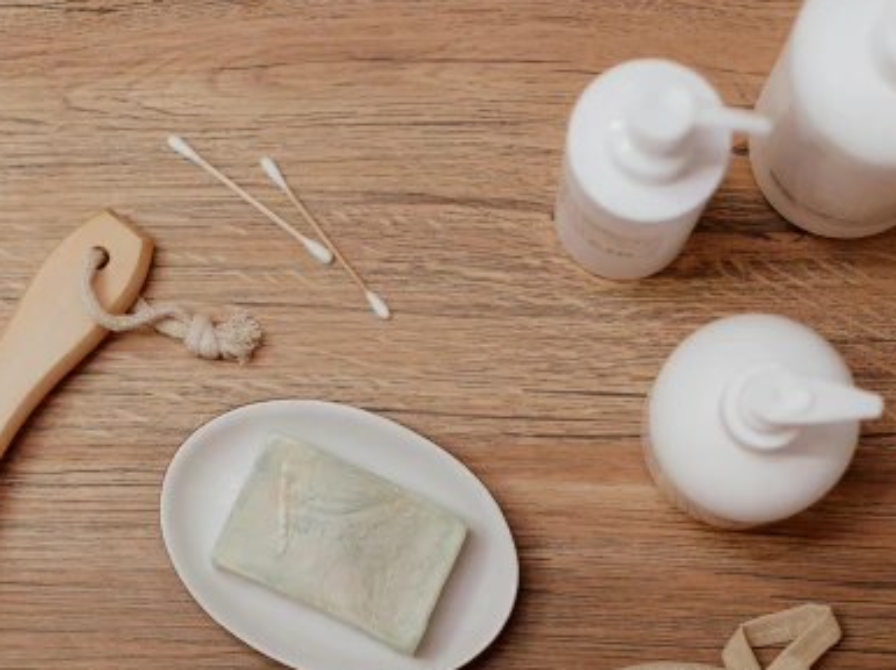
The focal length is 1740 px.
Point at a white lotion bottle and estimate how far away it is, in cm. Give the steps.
Location: (752, 422)
Edges: (652, 478), (845, 368)
Span in the image = sqrt((845 - 652)**2 + (478 - 368)**2) = 222 px
True span ~ 7.0 cm
Depth = focal length * true span / span in the image = 1740 * 7.0 / 222 = 54.9 cm
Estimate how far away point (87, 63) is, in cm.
62.8
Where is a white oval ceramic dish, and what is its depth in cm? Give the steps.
Location: (299, 624)
Edges: (168, 475), (508, 610)
Span in the image = sqrt((508 - 168)**2 + (610 - 475)**2) = 366 px
True span ~ 13.0 cm
Depth = focal length * true span / span in the image = 1740 * 13.0 / 366 = 61.8 cm
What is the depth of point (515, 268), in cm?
62.0
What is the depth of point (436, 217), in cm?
62.2
